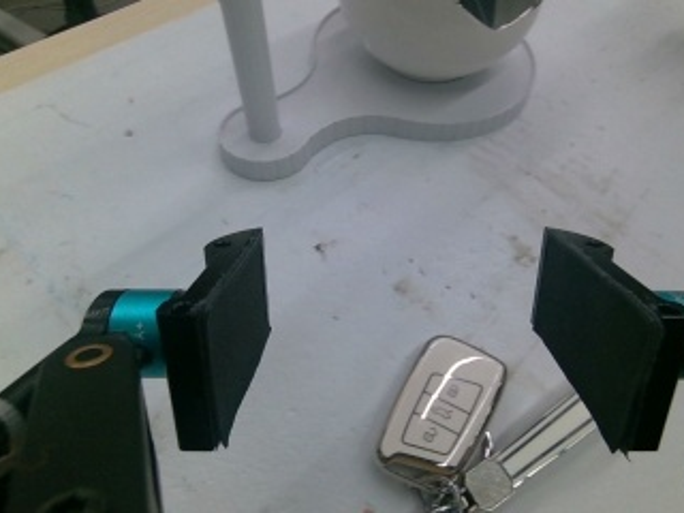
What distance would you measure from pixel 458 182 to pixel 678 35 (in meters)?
0.284

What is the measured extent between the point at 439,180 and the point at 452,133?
4.0 centimetres

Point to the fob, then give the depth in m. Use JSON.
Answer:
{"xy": [443, 411], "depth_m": 0.193}

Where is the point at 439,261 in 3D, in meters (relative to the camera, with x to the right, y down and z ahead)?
(0.054, 0.003, 0.255)

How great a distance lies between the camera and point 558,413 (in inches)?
7.62

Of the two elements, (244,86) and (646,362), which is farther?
(244,86)

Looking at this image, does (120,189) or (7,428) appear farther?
(120,189)

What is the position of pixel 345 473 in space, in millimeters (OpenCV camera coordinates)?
(2, 92, 196)

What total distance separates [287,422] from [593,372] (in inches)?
5.96

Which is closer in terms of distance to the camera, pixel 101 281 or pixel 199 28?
pixel 101 281

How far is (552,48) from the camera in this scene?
0.372 meters

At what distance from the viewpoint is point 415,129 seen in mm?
303

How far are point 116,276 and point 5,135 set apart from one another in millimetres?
141

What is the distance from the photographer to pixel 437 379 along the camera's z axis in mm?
201

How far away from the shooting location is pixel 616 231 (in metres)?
0.271

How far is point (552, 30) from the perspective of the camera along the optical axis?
0.385 metres

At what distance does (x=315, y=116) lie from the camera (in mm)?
299

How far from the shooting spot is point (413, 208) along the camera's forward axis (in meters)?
0.275
